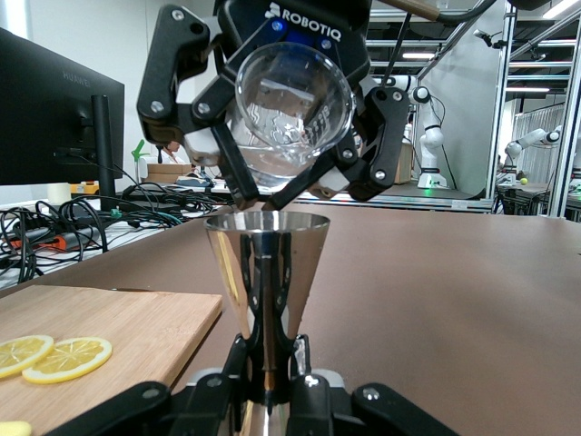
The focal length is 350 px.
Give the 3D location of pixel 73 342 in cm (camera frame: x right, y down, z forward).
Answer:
(-18.3, 10.0, 28.9)

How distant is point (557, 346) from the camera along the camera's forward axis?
1.149 feet

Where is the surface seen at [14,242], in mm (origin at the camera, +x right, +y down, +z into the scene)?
(-488, 37, 610)

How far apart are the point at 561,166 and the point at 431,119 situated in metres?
1.282

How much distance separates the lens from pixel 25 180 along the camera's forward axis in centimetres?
77.4

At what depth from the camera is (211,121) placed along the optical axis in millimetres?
192

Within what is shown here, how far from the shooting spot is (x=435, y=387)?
280 mm

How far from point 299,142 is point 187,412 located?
5.50 inches

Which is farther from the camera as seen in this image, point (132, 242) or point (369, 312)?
point (132, 242)

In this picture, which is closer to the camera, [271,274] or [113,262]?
[271,274]

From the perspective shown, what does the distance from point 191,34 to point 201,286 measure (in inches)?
14.17

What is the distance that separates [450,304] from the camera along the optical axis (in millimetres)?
449

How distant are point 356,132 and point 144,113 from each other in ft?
0.450

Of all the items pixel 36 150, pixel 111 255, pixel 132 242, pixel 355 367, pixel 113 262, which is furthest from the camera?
pixel 36 150

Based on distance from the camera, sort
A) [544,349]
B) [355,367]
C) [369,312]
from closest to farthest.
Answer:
[355,367], [544,349], [369,312]

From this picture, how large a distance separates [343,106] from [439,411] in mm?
224

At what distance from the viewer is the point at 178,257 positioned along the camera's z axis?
628 mm

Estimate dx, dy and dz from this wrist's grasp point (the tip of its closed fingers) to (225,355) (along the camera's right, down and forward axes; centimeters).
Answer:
(-5.1, 5.9, 15.3)

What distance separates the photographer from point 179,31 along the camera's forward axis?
0.184m

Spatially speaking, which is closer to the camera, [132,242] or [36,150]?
[132,242]

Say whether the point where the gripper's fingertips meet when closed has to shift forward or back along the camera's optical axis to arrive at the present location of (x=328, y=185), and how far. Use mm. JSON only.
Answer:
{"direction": "forward", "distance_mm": 40}

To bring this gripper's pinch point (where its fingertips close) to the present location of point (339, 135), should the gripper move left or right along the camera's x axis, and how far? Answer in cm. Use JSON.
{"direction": "right", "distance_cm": 3.5}

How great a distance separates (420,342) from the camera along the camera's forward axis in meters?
0.351

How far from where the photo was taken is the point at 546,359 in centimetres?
32.7

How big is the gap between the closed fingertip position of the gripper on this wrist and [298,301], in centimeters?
5.8

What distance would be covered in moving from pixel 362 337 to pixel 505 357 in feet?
0.435

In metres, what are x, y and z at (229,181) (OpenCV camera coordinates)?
(-0.035, -0.022, 0.192)
